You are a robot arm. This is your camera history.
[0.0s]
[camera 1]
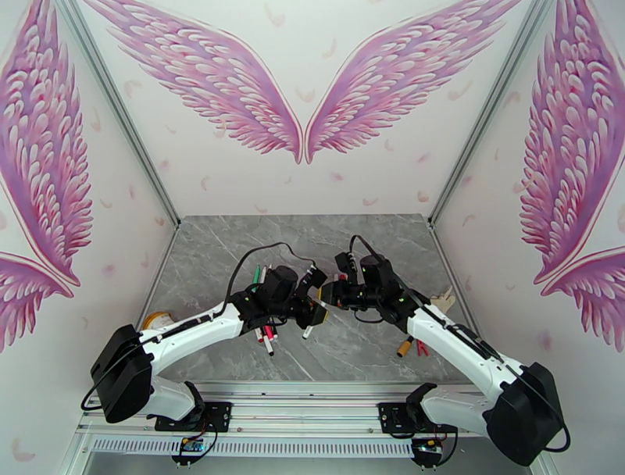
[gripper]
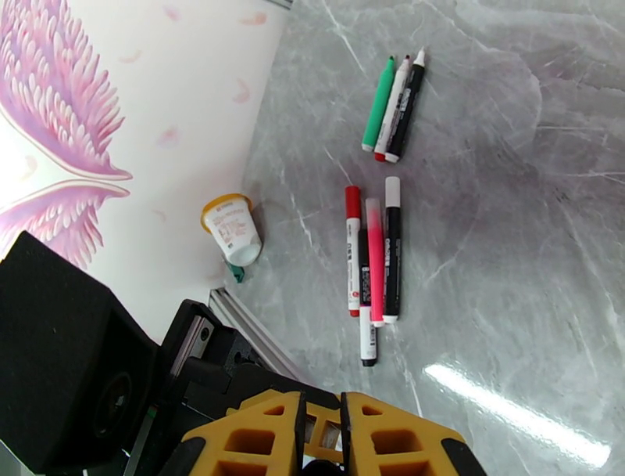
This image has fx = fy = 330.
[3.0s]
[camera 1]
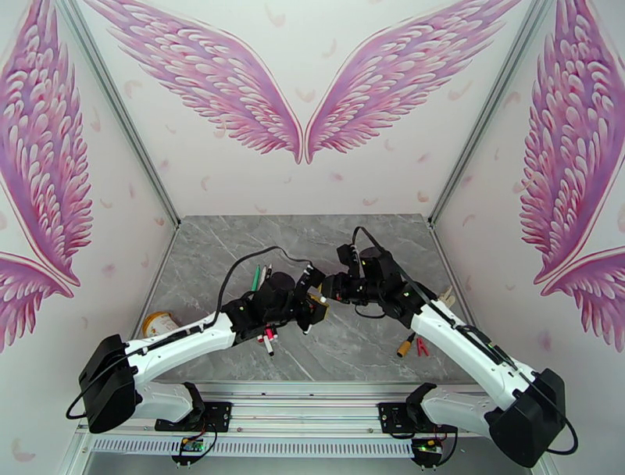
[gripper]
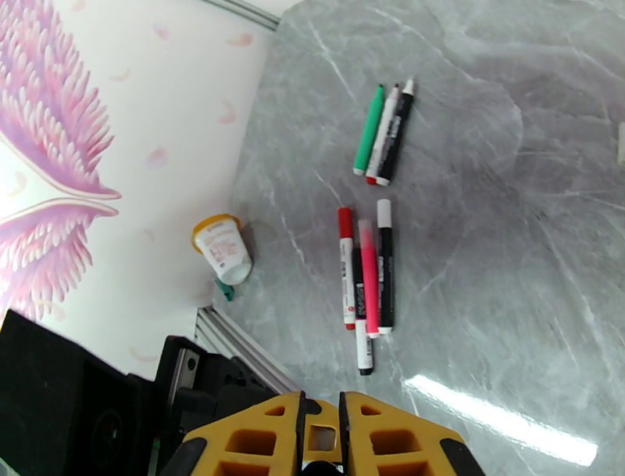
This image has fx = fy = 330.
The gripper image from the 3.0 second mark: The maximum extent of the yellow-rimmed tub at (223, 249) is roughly 5.1 inches.
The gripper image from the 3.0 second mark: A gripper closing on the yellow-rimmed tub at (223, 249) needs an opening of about 2.9 inches.
